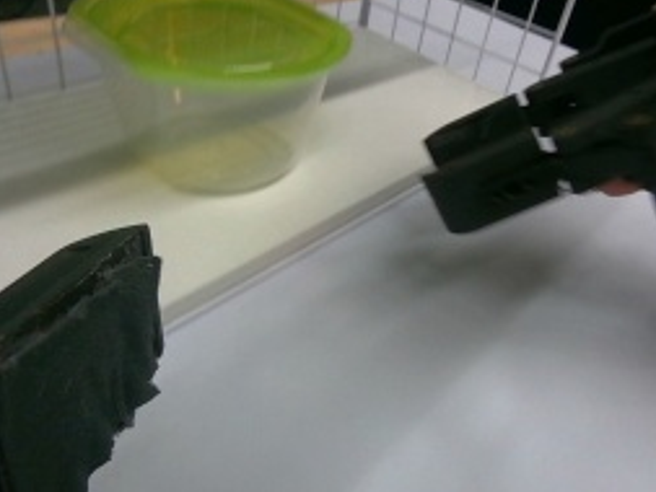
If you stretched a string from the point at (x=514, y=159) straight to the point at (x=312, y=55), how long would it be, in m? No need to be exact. ~0.10 m
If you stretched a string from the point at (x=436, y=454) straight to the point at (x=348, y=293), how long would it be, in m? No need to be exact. ~0.07 m
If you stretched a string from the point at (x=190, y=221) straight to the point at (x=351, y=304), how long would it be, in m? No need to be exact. ~0.07 m
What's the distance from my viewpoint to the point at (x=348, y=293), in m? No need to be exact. ~0.23 m
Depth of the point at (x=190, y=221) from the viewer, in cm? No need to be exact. ~23 cm
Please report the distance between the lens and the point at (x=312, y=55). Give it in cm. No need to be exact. ~23 cm
